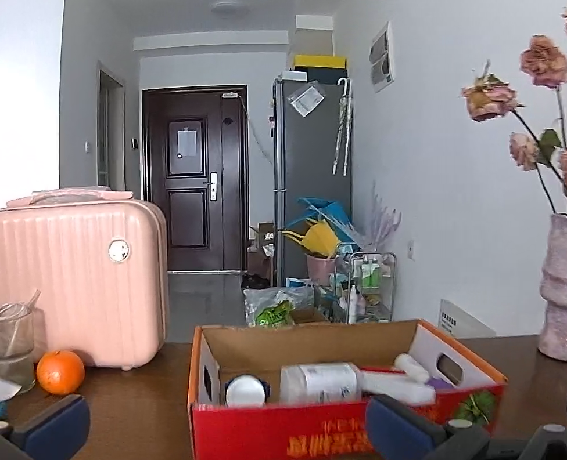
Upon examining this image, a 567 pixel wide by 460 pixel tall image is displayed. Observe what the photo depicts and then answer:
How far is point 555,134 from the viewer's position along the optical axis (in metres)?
0.531

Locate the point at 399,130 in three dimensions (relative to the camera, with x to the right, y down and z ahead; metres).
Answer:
(0.609, -0.527, 2.174)

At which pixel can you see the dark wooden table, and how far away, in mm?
(133, 428), 422 mm

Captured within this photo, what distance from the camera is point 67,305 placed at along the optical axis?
0.539 metres

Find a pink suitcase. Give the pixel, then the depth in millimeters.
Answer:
(69, 282), 536 millimeters

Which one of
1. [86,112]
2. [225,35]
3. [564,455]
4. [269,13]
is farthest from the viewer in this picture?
[225,35]

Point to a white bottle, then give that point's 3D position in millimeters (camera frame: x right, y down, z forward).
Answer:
[319, 381], at (39, 156, 430)

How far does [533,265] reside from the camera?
1.076m

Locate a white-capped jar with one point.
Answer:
(246, 392)

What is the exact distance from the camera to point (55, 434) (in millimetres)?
97

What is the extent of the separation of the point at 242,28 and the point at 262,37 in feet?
0.806

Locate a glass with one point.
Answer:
[8,347]

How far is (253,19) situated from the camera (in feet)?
13.293

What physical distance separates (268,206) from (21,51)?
313.3 cm

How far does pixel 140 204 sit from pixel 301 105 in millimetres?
2736

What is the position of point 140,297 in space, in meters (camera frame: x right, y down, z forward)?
(-0.190, 0.089, 0.553)

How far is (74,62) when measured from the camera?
2.749 metres

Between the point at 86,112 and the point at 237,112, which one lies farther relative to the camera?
the point at 237,112

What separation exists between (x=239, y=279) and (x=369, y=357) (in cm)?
403.1

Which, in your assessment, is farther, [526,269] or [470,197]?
[470,197]

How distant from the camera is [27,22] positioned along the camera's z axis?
242.6 cm

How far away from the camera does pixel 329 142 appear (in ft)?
10.463
